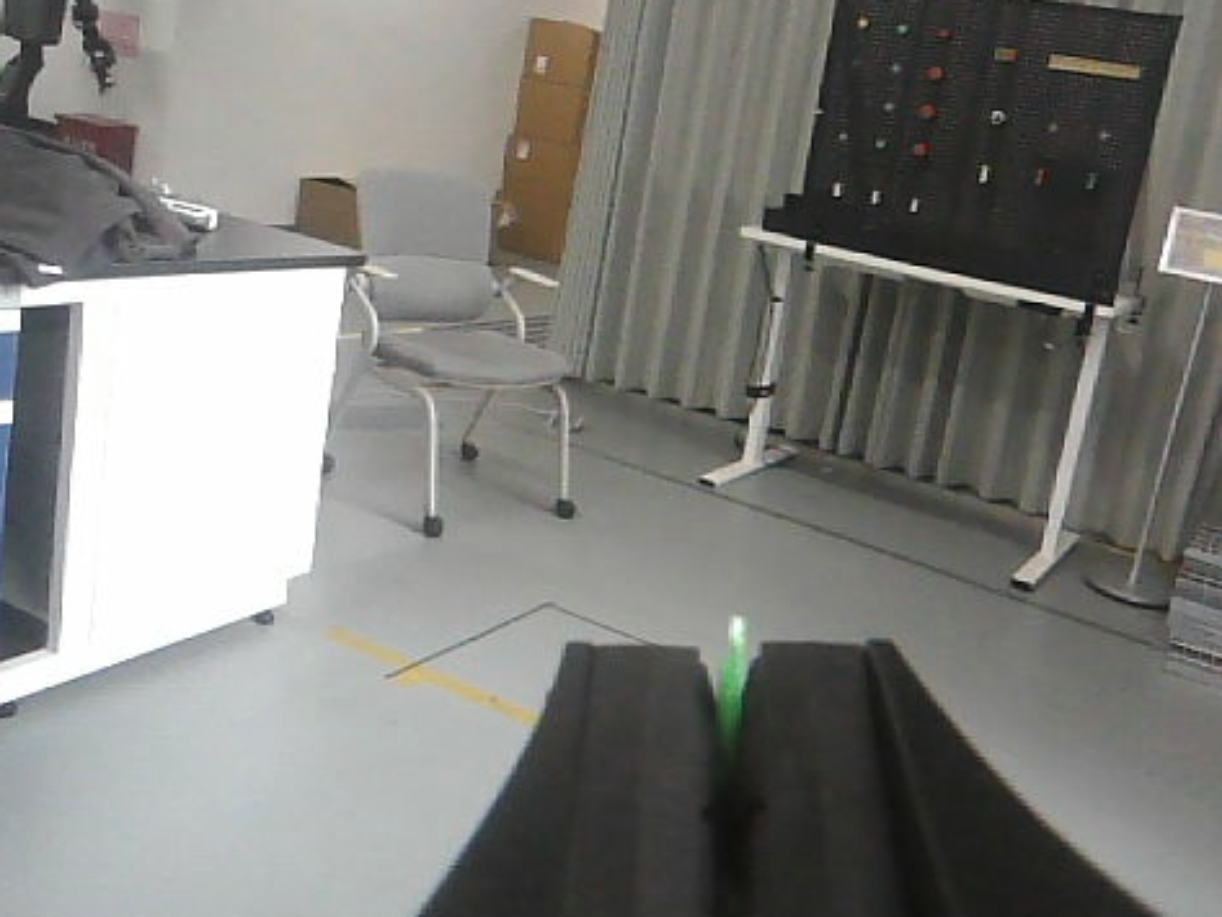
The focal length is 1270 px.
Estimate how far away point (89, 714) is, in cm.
209.8
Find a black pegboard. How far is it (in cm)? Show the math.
Pixel: (983, 122)
Edges: (822, 89), (1142, 162)
Apparent size = √((1142 - 822)² + (162 - 89)²) = 328 px
True size ≈ 92.3 cm
Distance from the camera = focal length × true size / apparent size = 1270 × 92.3 / 328 = 357.4 cm
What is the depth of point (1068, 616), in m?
3.392
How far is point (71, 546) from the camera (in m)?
2.091
